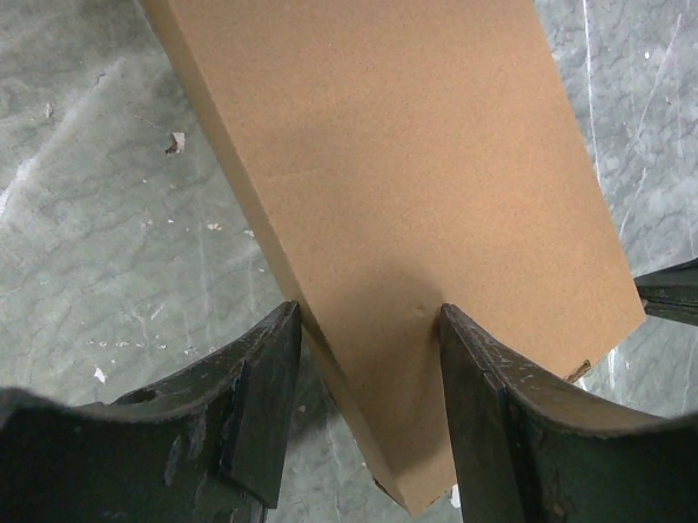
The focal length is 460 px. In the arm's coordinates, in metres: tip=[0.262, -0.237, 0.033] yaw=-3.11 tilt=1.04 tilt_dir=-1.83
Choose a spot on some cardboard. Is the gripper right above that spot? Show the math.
Cardboard: pixel (384, 113)
Going straight down, the gripper lands at: (378, 316)
Offset right in the image ≈ -0.003 m
Offset up in the image ≈ 0.065 m
Image right, in the arm's axes = (cos(yaw), sin(yaw)) = (cos(-3.11), sin(-3.11)) = (-1.000, -0.032)
Image up, in the arm's axes = (-sin(yaw), cos(yaw)) = (0.032, -1.000)
Move = offset right * image right + offset up * image up = -0.003 * (-1.000, -0.032) + 0.065 * (0.032, -1.000) = (0.005, -0.065) m
Goal = tip + move = (0.262, -0.237) + (0.005, -0.065) = (0.267, -0.302) m
Length of the move = sqrt(0.005^2 + (-0.065)^2) = 0.065 m
Lined up (within 0.02 m)? 0.065 >= 0.02, so no
